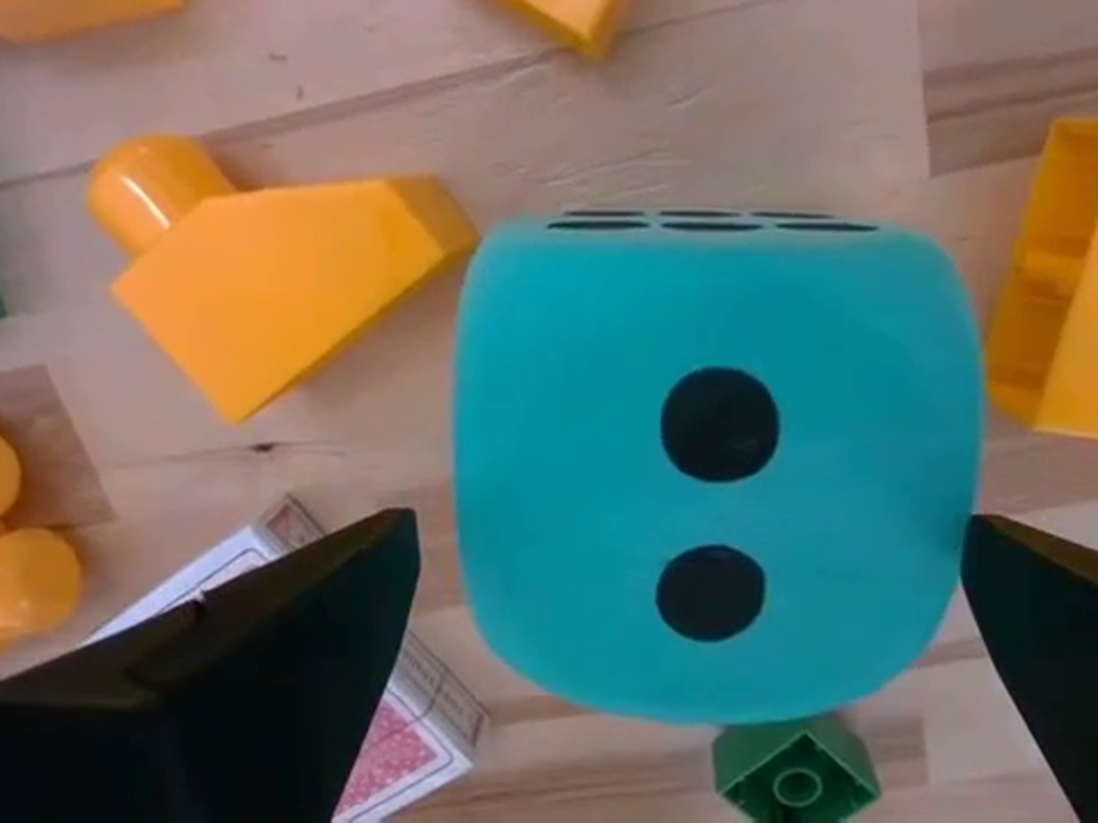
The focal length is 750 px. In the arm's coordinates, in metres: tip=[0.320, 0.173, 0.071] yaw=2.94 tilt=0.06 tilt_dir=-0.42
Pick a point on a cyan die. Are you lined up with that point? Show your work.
Cyan die: at (717, 490)
Going straight down, the gripper lands at: (696, 532)
Gap right in the image ≈ 0.003 m
Gap up in the image ≈ 0.007 m
Image right, in the arm's axes = (cos(yaw), sin(yaw)) = (cos(2.94), sin(2.94)) = (-0.980, 0.200)
Image up, in the arm's axes = (-sin(yaw), cos(yaw)) = (-0.200, -0.980)
Move = gap right * image right + gap up * image up = 0.003 * (-0.980, 0.200) + 0.007 * (-0.200, -0.980) = (-0.004, -0.006) m
Goal = tip + move = (0.320, 0.173) + (-0.004, -0.006) = (0.316, 0.167) m
Distance to move = sqrt((-0.004)^2 + (-0.006)^2) = 0.007 m
Lined up (within 0.02 m)? 0.007 < 0.02, so yes
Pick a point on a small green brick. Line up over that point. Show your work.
Small green brick: at (797, 773)
Going straight down, the gripper lands at: (696, 532)
Gap right in the image ≈ 0.034 m
Gap up in the image ≈ -0.108 m
Image right, in the arm's axes = (cos(yaw), sin(yaw)) = (cos(2.94), sin(2.94)) = (-0.980, 0.200)
Image up, in the arm's axes = (-sin(yaw), cos(yaw)) = (-0.200, -0.980)
Move = gap right * image right + gap up * image up = 0.034 * (-0.980, 0.200) + (-0.108) * (-0.200, -0.980) = (-0.012, 0.113) m
Goal = tip + move = (0.320, 0.173) + (-0.012, 0.113) = (0.308, 0.286) m
Distance to move = sqrt((-0.012)^2 + 0.113^2) = 0.114 m
Already lined up (within 0.02 m)? 0.114 >= 0.02, so no
